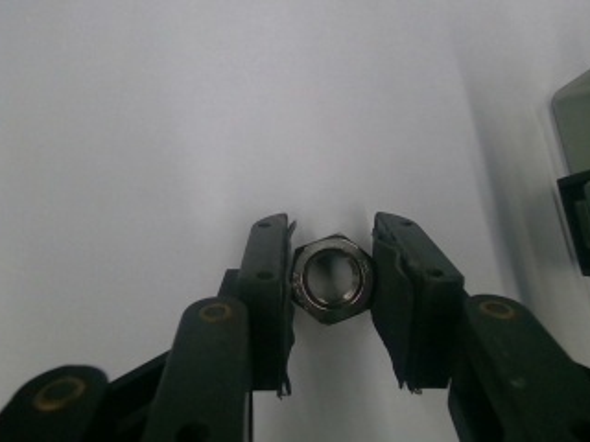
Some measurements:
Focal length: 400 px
### Which is nearer to the camera, would you say: the point at (395, 262) or the steel hex nut at pixel (330, 279)? Reply in plain English.
Between the steel hex nut at pixel (330, 279) and the point at (395, 262), the nearer to the camera turns out to be the point at (395, 262).

### depth from camera for the point at (85, 262)
Reply in plain English.
The z-distance from the camera to the point at (85, 262) is 11.2cm.

### depth check: the point at (502, 424) vs the point at (319, 153), which is farther
Reply in plain English.
Of the two, the point at (502, 424) and the point at (319, 153), the farther is the point at (319, 153).

### How far is the point at (82, 153) from where the picture was taken? Reply in plain English.
The distance between the lens and the point at (82, 153) is 11.4cm.

### Tell me the distance from the viewpoint to the point at (279, 402). Reply in plain English.
The camera is separated from the point at (279, 402) by 10.9cm.

